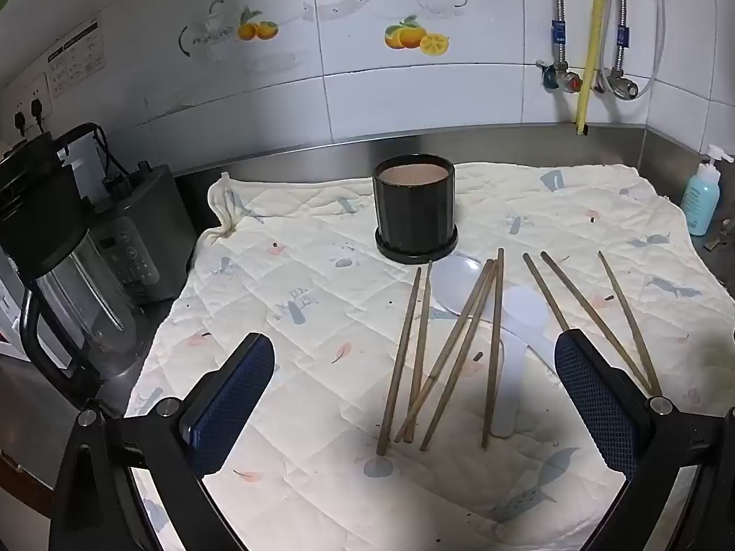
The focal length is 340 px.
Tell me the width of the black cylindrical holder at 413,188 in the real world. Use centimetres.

9.7 centimetres

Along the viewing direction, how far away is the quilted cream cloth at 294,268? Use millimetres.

440 millimetres

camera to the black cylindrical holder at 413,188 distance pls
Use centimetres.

38.3 centimetres

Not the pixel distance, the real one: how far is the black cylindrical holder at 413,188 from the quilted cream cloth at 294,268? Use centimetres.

19.7 centimetres

